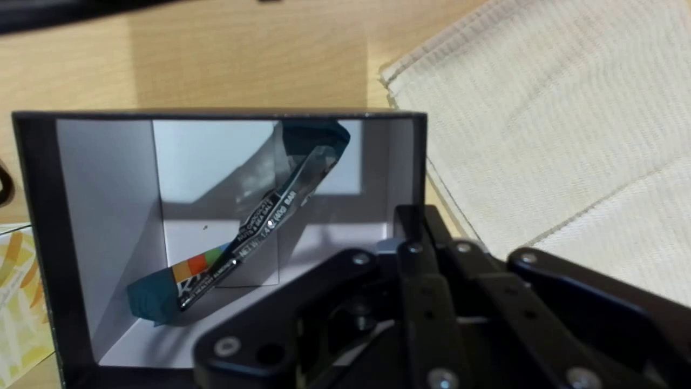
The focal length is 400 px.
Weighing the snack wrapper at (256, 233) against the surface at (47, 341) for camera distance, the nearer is the snack wrapper at (256, 233).
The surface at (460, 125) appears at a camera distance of 311 millimetres.
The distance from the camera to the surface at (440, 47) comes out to 298 millimetres.
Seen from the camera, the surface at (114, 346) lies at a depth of 191 millimetres.
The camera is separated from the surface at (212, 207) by 255 millimetres.
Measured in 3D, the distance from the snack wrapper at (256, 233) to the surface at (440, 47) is 200 millimetres.
